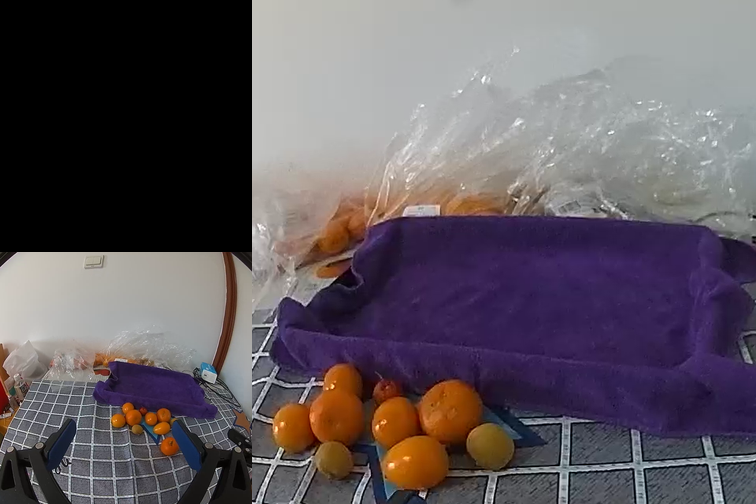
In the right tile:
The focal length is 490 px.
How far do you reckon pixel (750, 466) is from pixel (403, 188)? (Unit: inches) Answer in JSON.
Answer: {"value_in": 18.8}
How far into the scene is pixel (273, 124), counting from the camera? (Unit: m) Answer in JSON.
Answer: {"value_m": 0.647}
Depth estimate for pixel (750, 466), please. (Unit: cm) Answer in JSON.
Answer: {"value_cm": 22.4}
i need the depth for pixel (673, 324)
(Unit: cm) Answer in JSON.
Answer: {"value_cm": 34.6}
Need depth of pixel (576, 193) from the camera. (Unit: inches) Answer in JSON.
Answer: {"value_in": 19.5}
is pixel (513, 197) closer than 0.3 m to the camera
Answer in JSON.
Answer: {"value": false}
